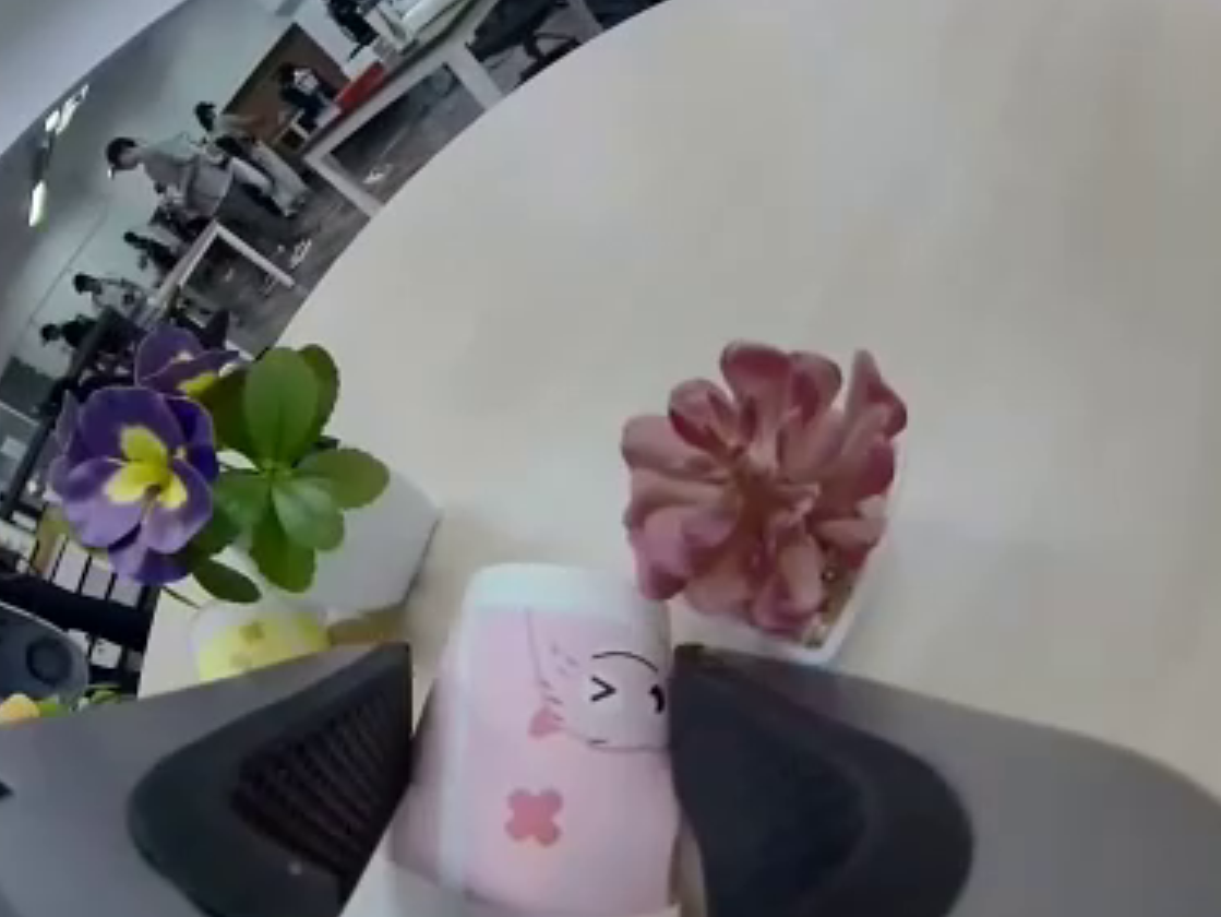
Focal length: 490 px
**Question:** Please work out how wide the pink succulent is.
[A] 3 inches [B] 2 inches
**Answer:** B

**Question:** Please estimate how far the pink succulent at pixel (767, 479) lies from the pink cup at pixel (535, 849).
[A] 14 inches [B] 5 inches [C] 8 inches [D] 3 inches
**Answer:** D

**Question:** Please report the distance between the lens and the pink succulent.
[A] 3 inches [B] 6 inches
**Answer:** A

